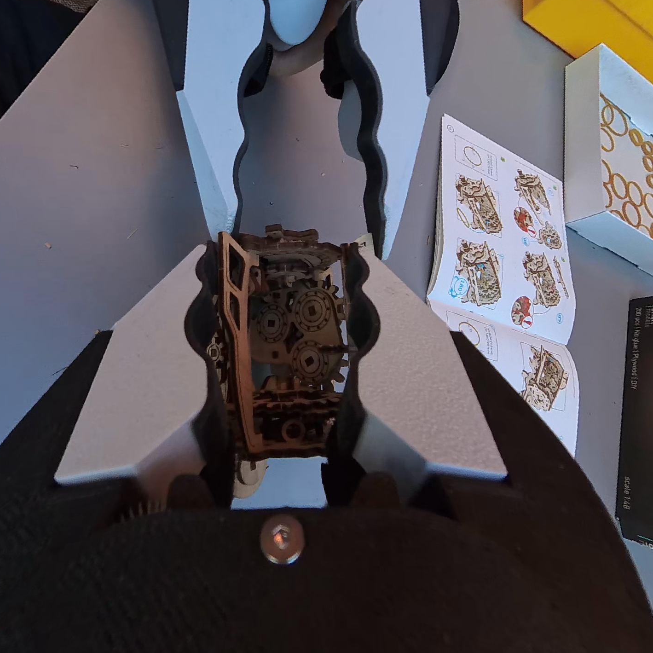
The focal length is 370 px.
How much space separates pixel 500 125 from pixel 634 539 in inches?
13.02

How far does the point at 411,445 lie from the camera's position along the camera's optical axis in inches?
2.79

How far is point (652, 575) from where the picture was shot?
33.9cm

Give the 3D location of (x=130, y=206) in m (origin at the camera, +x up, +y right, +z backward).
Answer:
(0.061, -0.100, -0.170)

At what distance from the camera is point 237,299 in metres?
0.127

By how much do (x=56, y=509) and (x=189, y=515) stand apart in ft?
0.073

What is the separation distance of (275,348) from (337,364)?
26 millimetres

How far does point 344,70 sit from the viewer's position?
148 millimetres

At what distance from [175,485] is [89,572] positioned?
1.5cm

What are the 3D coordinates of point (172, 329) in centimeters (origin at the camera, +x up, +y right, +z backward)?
(0.0, -3.9, -9.0)

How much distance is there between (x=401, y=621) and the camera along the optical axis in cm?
4.9

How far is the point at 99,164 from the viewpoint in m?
0.164

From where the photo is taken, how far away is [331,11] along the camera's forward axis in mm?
145

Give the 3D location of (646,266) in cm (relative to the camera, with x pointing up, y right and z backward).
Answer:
(6.3, 30.2, -38.7)

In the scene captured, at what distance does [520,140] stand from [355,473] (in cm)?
31.4

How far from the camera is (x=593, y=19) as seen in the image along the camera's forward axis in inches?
13.53

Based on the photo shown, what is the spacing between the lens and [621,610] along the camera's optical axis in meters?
0.056
